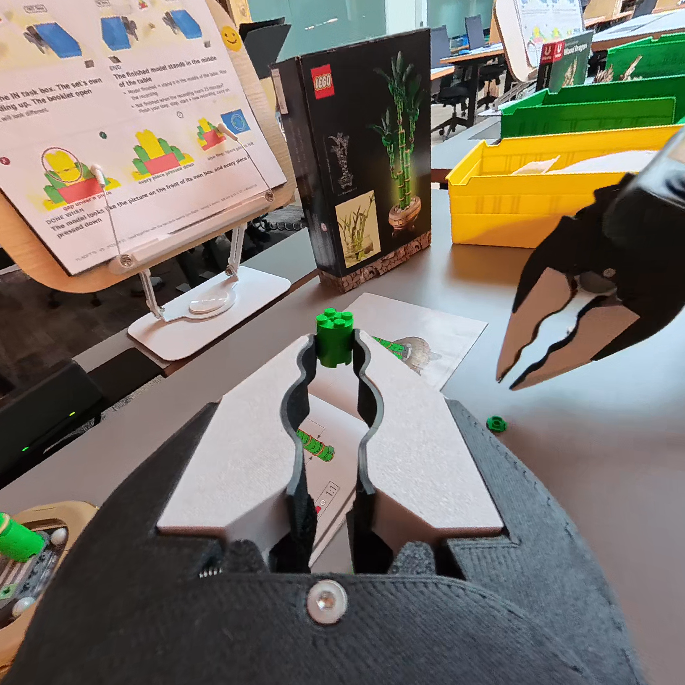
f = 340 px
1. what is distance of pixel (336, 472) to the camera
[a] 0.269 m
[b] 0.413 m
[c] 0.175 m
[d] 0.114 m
[a]
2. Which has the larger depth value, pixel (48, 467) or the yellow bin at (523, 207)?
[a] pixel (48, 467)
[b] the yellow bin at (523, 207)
[b]
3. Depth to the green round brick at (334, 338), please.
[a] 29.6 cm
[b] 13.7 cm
[b]
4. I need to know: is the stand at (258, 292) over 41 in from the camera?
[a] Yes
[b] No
[b]
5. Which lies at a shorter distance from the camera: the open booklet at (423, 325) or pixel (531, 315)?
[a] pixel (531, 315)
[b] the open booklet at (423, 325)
[a]
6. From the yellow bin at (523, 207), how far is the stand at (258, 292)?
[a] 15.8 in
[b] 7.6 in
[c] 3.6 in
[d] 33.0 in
[a]
